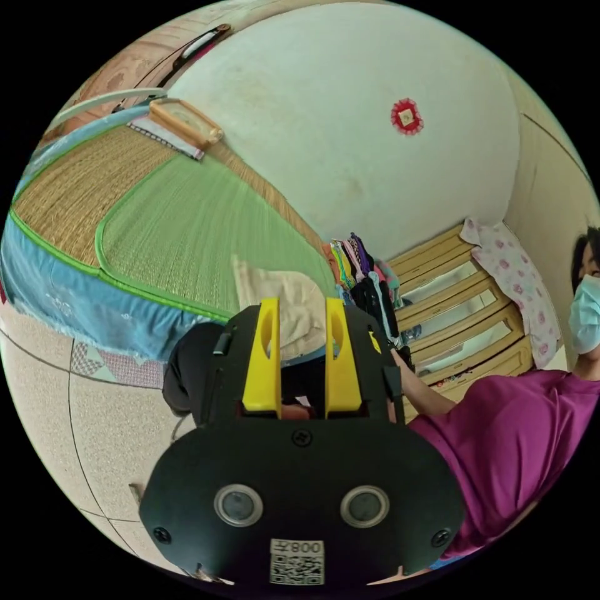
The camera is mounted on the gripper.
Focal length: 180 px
Looking at this photo, is pixel 281,157 farther from the camera than pixel 427,171? (yes/no)
=> No.
Find the difference in distance from the camera, pixel 451,327 versus pixel 172,179. Roughly is fine.
=> 1485mm.
Report the depth value at pixel 305,307. Roughly is fine.
=> 950mm.
